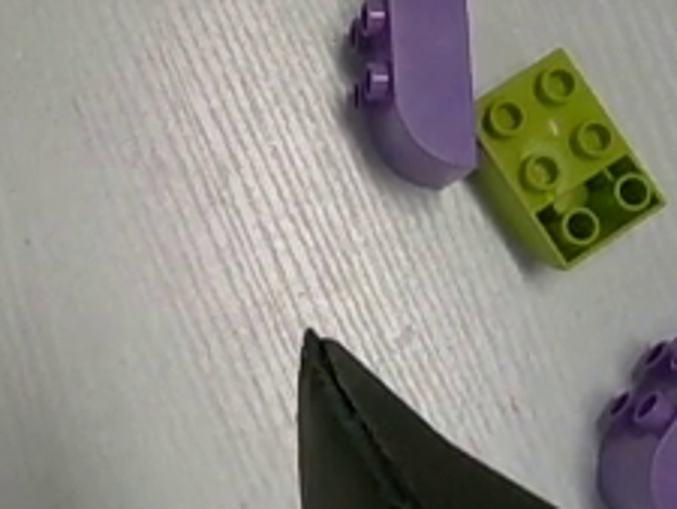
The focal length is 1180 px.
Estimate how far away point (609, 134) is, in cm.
29.1
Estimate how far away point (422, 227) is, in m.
0.309
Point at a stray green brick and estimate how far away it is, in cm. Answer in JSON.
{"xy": [561, 173], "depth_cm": 28.9}
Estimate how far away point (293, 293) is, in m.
0.305
